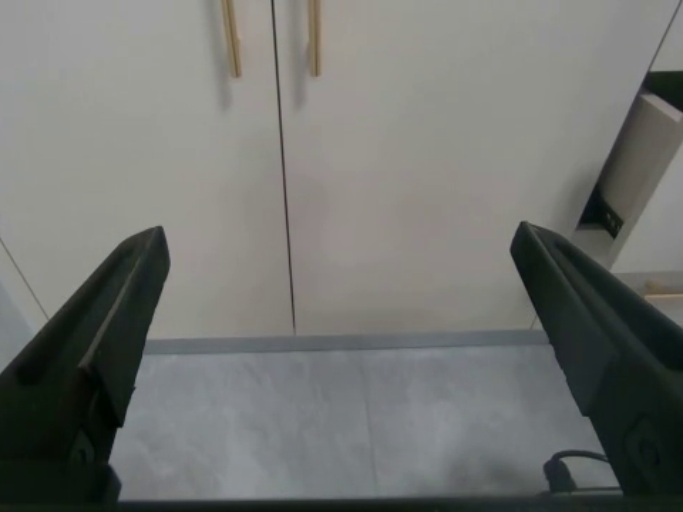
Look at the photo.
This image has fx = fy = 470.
Measured from the camera, the closer of the spot at (184, 485) and the spot at (448, 344) is the spot at (184, 485).
The picture puts the double cabinet doors at pixel (281, 157) at a depth of 55.3cm.
The distance from the camera to the spot at (641, 178) is 56.6cm.
The depth of the spot at (427, 214) is 63.3cm.
